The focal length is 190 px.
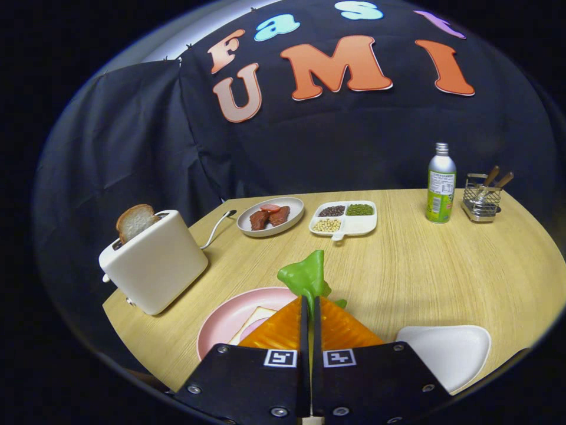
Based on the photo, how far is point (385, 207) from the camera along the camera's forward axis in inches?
18.47

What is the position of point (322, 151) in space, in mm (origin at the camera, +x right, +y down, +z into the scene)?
(145, -274, 708)

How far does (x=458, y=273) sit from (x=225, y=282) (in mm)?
435

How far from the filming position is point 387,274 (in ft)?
0.876

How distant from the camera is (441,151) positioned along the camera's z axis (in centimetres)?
26.8

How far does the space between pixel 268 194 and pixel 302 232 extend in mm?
587

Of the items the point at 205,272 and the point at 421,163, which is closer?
the point at 205,272

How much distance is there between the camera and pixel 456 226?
29.5 centimetres

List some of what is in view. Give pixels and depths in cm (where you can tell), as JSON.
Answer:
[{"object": "bread", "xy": [261, 311], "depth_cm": 24.0}, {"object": "leafy greens", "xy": [305, 275]}, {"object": "pink plate", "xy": [218, 321], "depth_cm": 23.3}]

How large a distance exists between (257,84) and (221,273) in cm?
82.3

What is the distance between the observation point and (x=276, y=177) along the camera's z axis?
0.919 metres

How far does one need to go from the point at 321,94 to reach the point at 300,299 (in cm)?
72.2

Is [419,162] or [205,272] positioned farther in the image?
[419,162]

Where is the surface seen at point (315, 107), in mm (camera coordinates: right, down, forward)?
(102, -446, 614)

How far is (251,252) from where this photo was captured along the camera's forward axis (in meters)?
0.443

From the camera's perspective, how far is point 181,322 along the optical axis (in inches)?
10.58

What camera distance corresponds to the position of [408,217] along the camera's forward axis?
0.392 meters
